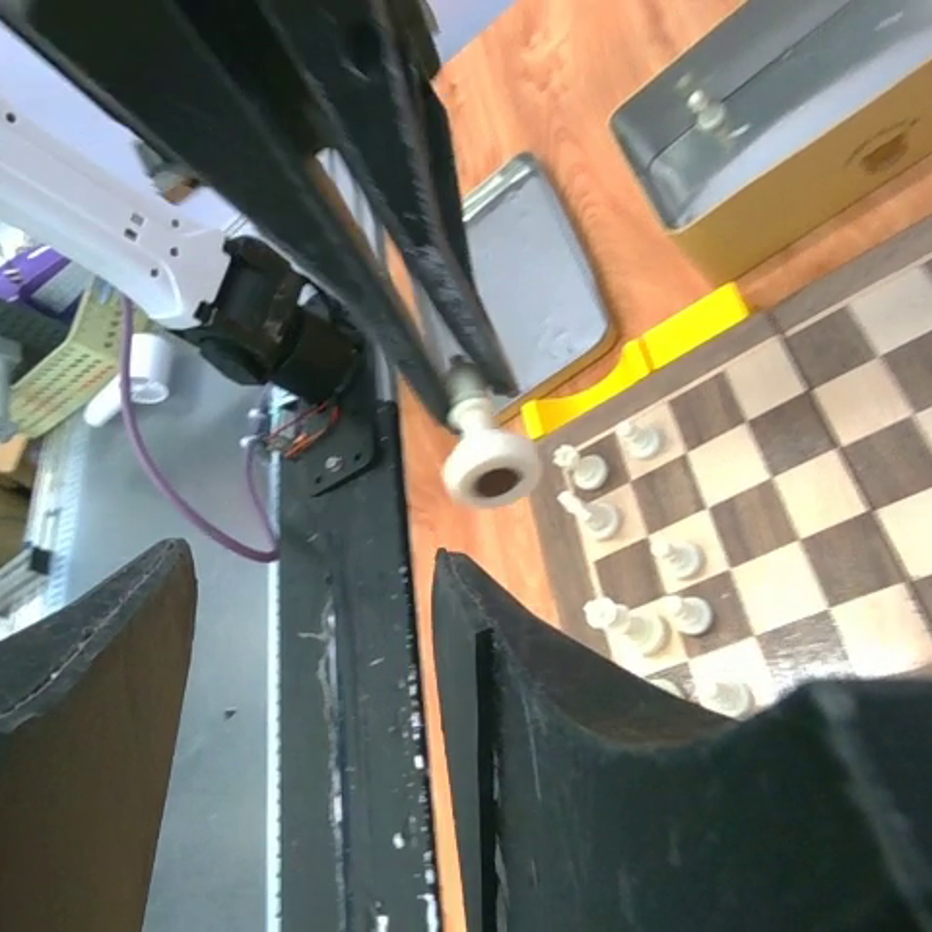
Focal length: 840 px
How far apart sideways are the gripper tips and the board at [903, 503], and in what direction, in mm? For the board: 219 mm to the right.
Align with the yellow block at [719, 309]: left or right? From what I can see, right.
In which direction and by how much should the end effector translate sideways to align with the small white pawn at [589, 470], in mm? Roughly 129 mm to the right for the small white pawn at [589, 470].
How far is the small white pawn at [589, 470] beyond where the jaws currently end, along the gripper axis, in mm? Around 183 mm forward.
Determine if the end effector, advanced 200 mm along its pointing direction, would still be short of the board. No.
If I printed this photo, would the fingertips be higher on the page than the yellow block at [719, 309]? No.
